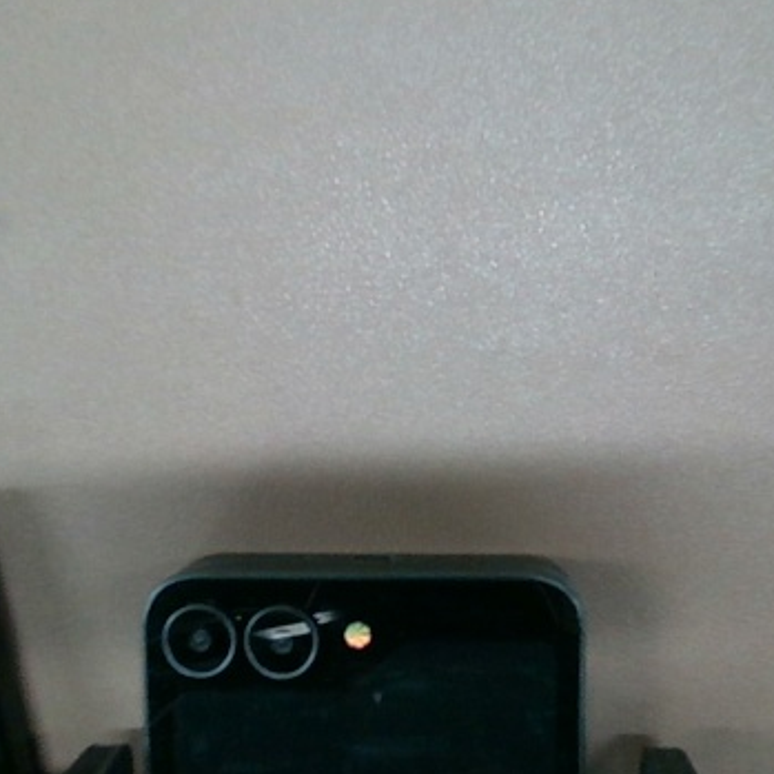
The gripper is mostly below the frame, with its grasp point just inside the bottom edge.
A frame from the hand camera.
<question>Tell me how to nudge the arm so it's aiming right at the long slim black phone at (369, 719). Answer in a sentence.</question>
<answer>The lateral and vertical move bringing the gripper in line with the long slim black phone at (369, 719) is 1 mm left and 21 mm up.</answer>
